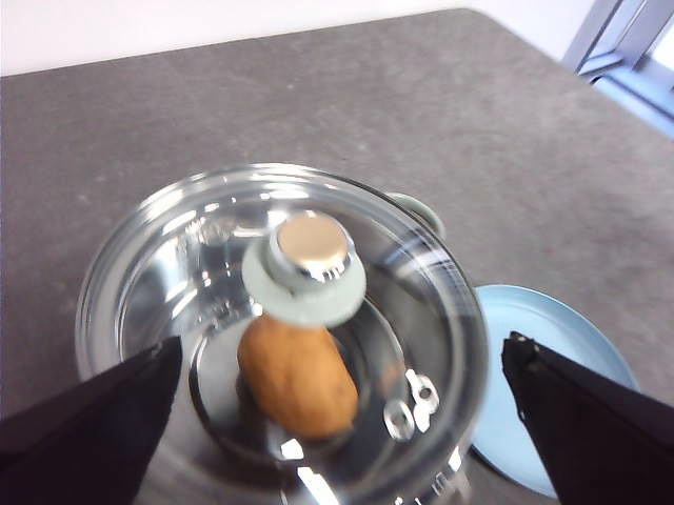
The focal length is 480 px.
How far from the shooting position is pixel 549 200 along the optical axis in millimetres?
648

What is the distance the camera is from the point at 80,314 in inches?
10.48

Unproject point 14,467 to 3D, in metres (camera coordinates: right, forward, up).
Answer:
(-0.051, 0.073, -0.033)

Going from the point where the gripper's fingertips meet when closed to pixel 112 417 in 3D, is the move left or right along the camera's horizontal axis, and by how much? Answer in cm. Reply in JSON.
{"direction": "left", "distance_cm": 4.7}

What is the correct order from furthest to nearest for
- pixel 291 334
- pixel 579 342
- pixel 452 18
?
pixel 452 18
pixel 579 342
pixel 291 334

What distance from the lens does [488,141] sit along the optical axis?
0.713m

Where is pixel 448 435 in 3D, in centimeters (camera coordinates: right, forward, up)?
(5.9, 27.2, -10.3)

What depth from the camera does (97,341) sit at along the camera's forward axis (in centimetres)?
26.1

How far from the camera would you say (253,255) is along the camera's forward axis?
27.4 centimetres

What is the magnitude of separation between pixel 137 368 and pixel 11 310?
0.382 metres

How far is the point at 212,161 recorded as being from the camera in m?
0.567

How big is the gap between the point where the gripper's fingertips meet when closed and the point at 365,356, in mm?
262

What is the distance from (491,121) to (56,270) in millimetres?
624

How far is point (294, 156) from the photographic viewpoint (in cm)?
60.5

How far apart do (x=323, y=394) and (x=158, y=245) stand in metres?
0.146

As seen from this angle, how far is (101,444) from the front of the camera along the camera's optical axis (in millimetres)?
94

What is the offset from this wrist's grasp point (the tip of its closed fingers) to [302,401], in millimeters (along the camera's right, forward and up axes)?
(-26, 168, -66)

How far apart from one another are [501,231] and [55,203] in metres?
0.499

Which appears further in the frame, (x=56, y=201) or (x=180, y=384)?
(x=56, y=201)

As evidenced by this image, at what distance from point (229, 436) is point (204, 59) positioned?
570 mm

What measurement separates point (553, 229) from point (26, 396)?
1.905ft

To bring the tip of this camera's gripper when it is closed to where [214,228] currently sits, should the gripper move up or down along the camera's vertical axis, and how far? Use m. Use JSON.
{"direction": "up", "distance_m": 0.045}

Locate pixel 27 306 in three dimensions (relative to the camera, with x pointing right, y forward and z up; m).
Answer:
(-0.273, 0.413, -0.046)

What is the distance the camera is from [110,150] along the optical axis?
549mm

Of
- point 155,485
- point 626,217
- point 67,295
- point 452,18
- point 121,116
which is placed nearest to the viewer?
point 155,485

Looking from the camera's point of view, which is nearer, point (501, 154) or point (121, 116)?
point (121, 116)

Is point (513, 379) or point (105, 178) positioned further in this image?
point (105, 178)
